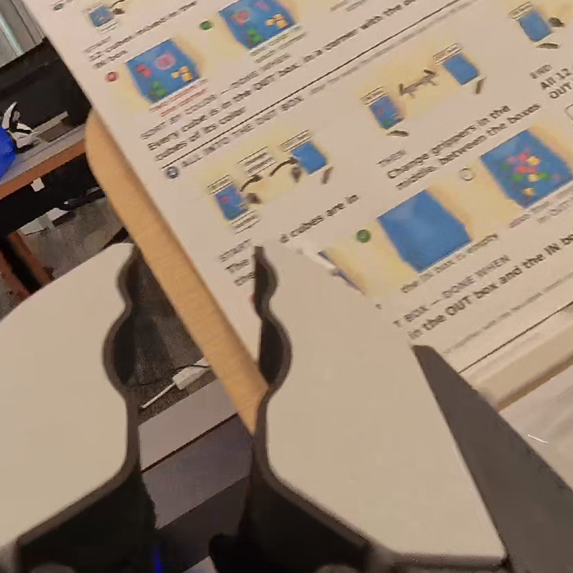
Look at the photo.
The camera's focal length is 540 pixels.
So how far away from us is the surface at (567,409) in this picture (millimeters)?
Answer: 406 mm.
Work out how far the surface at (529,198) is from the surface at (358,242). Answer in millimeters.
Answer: 79 mm.
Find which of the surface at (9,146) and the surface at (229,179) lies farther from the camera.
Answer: The surface at (9,146).
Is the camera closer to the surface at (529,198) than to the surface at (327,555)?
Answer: No.
